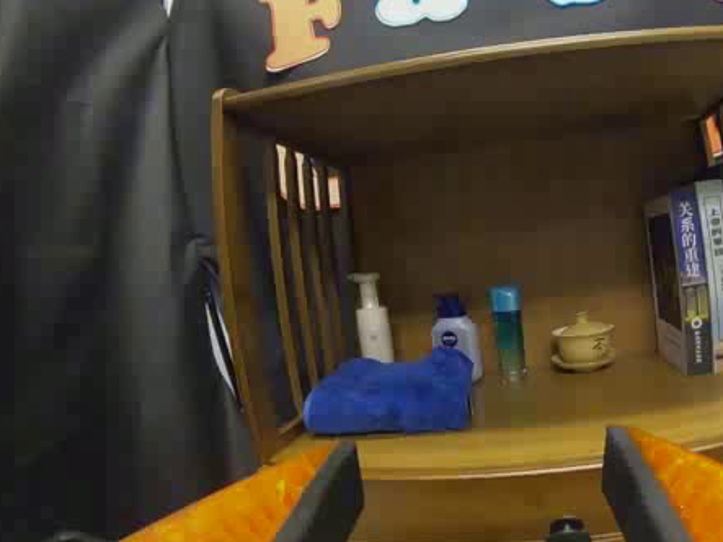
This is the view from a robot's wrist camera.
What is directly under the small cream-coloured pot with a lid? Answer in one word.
Saucer

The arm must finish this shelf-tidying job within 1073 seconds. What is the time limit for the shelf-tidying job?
The time limit is 1073 seconds.

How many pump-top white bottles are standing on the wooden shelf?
There is one white bottle with a pump top.

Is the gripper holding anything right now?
No, the gripper's jaws are open and not holding anything.

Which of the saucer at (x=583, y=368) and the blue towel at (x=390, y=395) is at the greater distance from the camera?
The saucer

